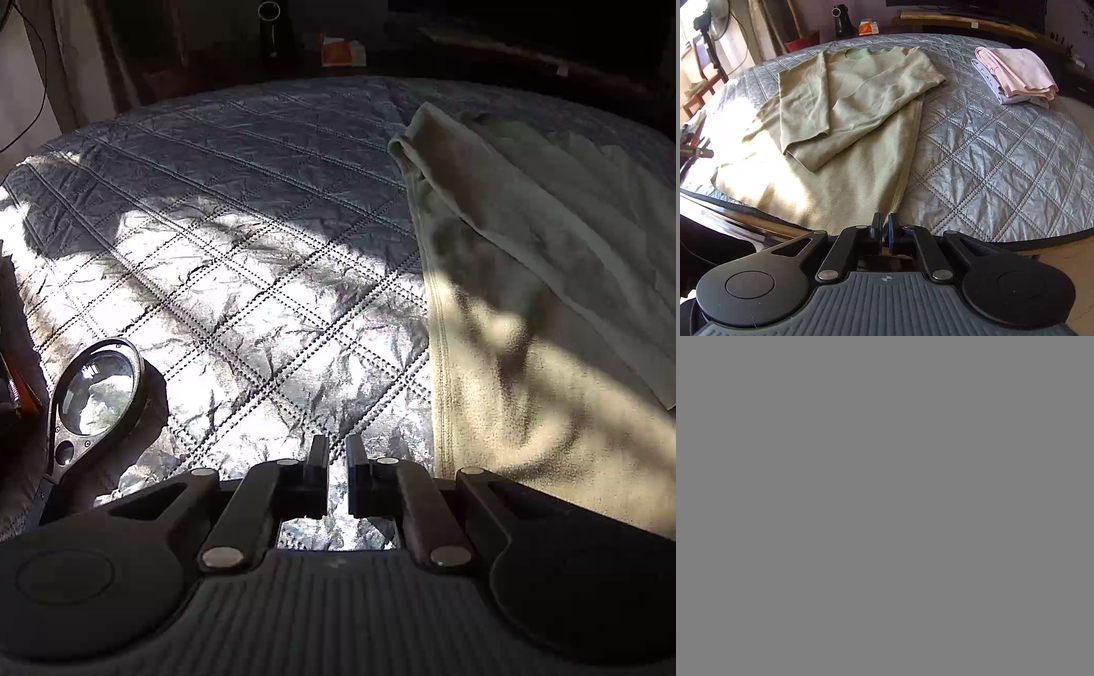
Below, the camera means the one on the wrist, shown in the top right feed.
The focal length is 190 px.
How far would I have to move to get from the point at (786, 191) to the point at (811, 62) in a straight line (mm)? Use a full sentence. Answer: In the real scene, the point at (786, 191) and the point at (811, 62) are separated by 381 millimeters, point to point.
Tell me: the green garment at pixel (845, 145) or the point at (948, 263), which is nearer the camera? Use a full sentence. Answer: Of the green garment at pixel (845, 145) and the point at (948, 263), nearest the camera position is the point at (948, 263).
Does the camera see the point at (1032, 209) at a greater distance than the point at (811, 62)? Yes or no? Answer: no
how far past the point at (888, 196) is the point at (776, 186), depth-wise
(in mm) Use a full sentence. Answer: In this image, the point at (776, 186) is behind the point at (888, 196) by roughly 31 millimeters.
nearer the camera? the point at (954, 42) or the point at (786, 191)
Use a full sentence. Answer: Between the point at (954, 42) and the point at (786, 191), the lens is nearest to the point at (786, 191).
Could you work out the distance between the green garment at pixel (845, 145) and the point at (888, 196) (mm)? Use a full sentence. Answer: The real-world distance between the green garment at pixel (845, 145) and the point at (888, 196) is approximately 93 millimeters.
